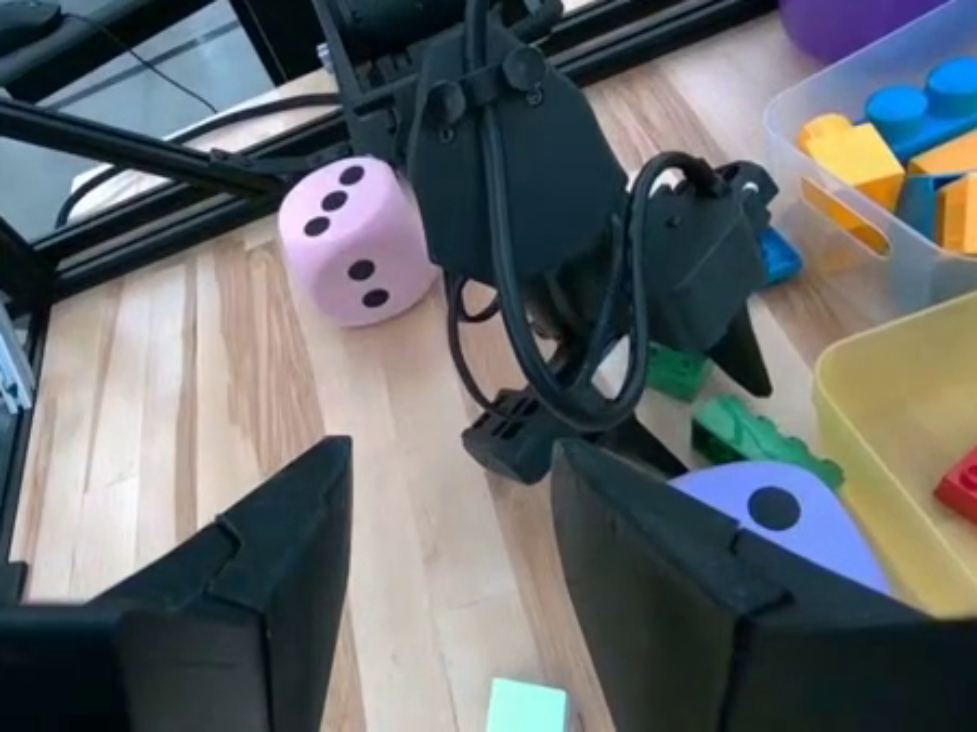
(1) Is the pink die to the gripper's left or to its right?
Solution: Left
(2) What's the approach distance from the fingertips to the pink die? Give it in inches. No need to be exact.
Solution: About 13 inches
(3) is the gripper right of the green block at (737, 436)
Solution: No
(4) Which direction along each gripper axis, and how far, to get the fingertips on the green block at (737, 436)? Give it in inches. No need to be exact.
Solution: 6 inches to the right, 4 inches down, 7 inches forward
